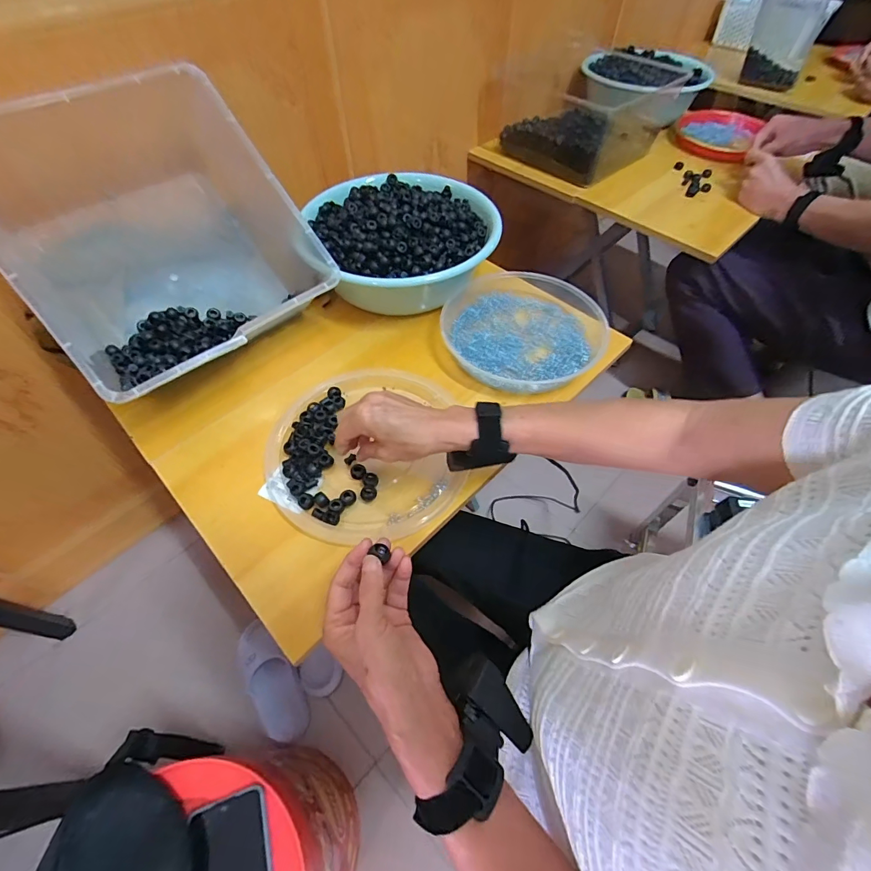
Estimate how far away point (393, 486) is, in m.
0.493
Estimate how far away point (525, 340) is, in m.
0.589
